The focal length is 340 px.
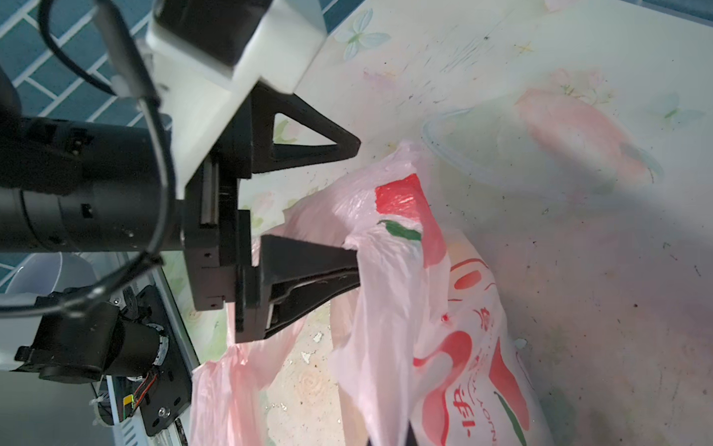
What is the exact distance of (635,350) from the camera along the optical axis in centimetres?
26.6

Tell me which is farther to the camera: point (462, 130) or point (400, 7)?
point (400, 7)

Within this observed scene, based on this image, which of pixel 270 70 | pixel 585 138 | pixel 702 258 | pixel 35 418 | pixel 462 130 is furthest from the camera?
pixel 35 418

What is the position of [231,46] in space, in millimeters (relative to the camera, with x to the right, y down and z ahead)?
(-37, -49, 108)

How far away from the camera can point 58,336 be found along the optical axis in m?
0.367

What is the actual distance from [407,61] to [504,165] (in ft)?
0.786

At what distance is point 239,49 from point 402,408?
10.7cm

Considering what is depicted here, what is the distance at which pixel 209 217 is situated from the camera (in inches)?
5.89

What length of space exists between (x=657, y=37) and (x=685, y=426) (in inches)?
15.53

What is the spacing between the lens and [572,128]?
1.223ft

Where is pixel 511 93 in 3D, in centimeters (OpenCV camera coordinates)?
(20.1, -15.5, 42.5)

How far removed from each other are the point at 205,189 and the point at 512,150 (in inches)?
13.98

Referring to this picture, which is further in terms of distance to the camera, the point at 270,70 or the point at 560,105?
the point at 560,105

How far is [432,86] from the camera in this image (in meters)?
0.485

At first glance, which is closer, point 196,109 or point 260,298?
point 196,109

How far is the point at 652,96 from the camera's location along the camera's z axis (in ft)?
1.149

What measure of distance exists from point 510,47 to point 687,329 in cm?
37.5

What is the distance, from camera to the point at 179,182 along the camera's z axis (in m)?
0.139

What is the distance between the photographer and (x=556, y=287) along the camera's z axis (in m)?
0.312

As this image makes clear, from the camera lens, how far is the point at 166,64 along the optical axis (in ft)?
0.400

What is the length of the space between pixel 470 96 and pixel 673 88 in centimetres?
21.9

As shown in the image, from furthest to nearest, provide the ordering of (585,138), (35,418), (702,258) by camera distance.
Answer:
(35,418) → (585,138) → (702,258)

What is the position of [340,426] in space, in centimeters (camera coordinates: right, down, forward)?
(-1.6, 19.8, 34.3)
